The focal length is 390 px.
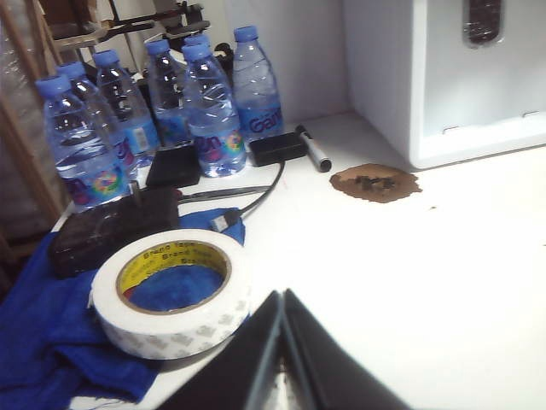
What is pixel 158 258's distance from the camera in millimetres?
335

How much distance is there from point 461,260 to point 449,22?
0.23m

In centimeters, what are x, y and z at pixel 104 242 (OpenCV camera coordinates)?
(-15.8, 3.2, 34.9)

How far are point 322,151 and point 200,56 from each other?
7.48 inches

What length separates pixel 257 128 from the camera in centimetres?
58.8

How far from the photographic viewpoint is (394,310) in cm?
29.7

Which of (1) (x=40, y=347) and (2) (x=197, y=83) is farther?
(2) (x=197, y=83)

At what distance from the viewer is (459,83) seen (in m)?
0.43

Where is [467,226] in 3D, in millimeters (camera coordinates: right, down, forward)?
(174, 19, 362)

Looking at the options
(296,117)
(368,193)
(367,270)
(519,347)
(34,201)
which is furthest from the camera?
(34,201)

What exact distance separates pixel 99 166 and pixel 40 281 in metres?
0.15

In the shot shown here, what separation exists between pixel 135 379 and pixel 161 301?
0.192 ft

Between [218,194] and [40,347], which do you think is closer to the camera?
[40,347]

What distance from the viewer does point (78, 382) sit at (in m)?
0.27

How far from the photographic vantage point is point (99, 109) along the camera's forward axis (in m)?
0.50

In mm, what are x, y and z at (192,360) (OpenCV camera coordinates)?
(-63, 112, 281)

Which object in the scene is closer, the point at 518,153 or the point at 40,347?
the point at 40,347

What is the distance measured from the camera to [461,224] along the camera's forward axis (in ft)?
1.20

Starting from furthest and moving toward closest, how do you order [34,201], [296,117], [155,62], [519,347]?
[34,201], [296,117], [155,62], [519,347]

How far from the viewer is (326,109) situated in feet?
2.23

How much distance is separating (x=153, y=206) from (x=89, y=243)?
0.220 ft

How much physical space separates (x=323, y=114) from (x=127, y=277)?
475 millimetres

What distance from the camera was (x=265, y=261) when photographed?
14.47 inches
